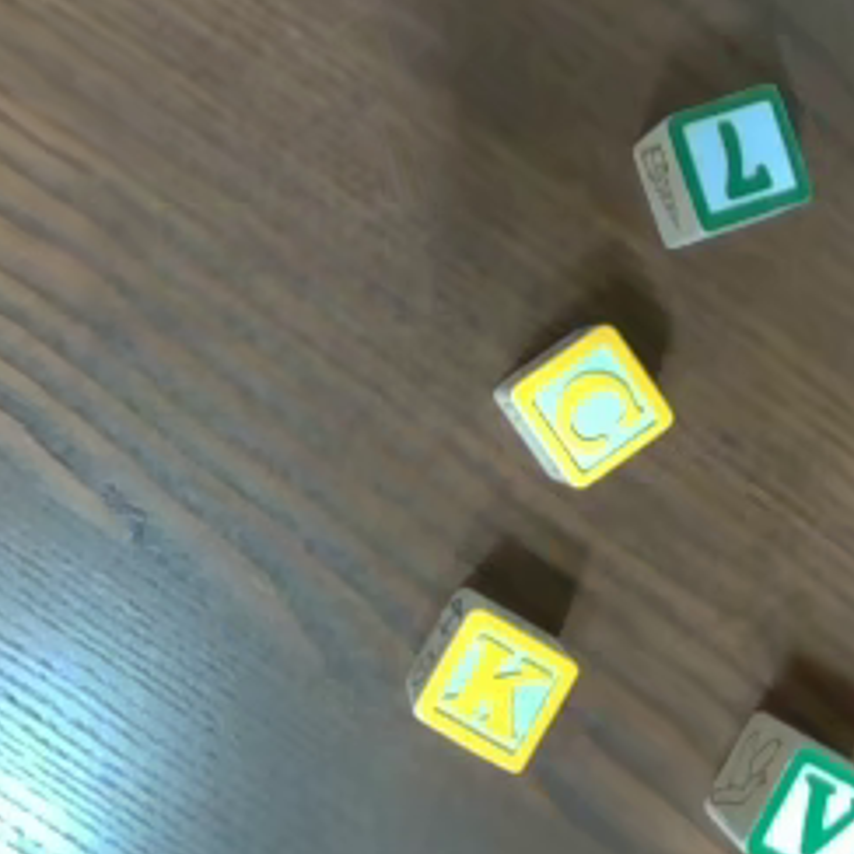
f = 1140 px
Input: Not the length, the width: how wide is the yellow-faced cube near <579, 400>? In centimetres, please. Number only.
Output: 3.3
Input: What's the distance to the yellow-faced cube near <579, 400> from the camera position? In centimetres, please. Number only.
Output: 27.3
